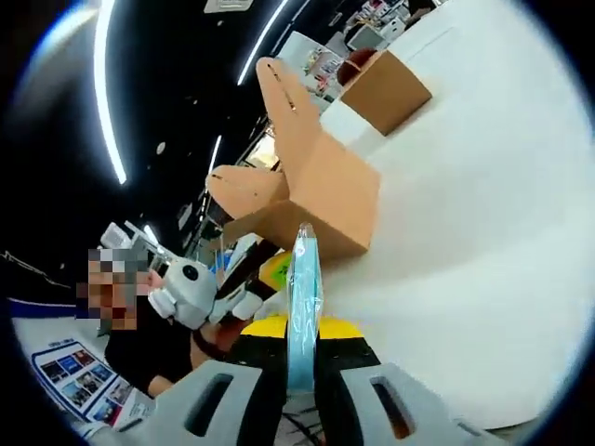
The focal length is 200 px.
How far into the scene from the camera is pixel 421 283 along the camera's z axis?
0.102 meters

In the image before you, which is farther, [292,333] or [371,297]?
[371,297]

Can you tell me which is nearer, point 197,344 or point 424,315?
point 424,315

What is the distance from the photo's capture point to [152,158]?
246.0 cm

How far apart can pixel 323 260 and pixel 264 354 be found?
15.3 centimetres

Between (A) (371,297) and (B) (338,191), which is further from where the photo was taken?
(B) (338,191)

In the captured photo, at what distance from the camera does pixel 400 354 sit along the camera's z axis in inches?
3.37

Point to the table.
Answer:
(483, 242)

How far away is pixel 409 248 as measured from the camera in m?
0.125

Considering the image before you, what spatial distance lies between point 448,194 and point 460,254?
0.158 feet

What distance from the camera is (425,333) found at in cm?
8.1

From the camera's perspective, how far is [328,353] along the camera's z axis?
67 mm

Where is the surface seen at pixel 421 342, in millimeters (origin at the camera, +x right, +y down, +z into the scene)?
(67, 66, 79)

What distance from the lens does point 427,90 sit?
0.535 feet

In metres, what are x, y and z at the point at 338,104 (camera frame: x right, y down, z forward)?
(0.166, -0.530, 0.740)

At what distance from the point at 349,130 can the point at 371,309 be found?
391mm

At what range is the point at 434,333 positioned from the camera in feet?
0.248

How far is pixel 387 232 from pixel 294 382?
133 millimetres
